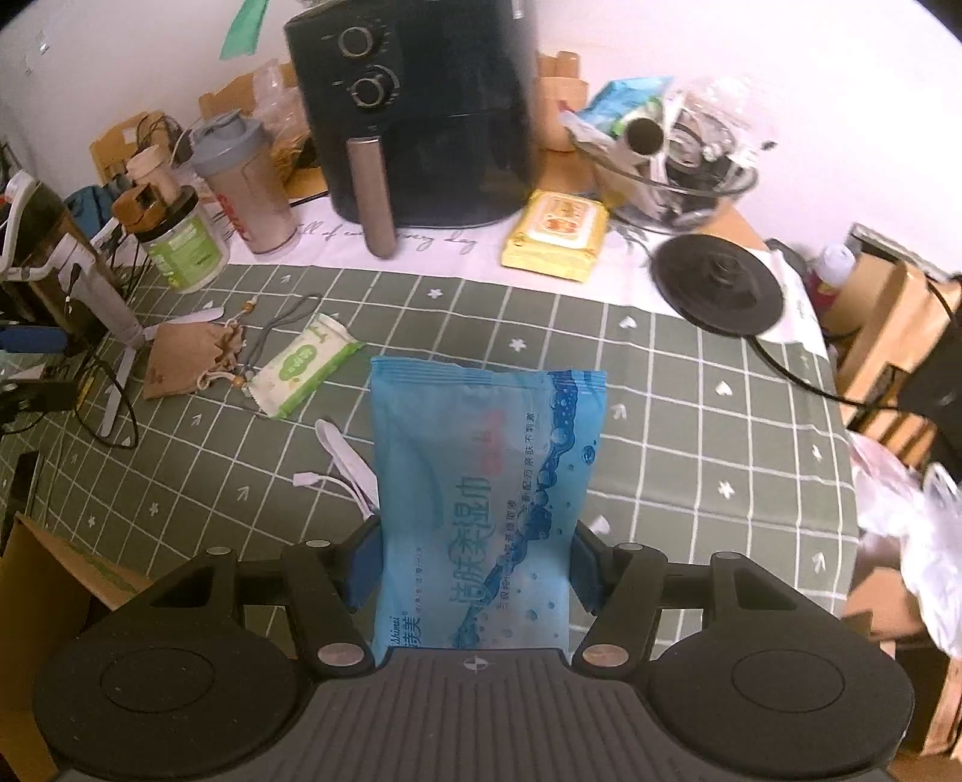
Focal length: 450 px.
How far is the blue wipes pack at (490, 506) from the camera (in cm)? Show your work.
True size ≈ 5.9 cm
Endpoints: (381, 508), (583, 505)
Apparent size = sqrt((583 - 381)^2 + (508 - 505)^2) = 202 px
Distance from the camera = focal length * true size / apparent size = 450 * 5.9 / 202 = 13.1 cm
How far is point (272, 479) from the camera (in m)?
0.356
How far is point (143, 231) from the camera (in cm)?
40.1
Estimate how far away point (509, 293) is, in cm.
43.5
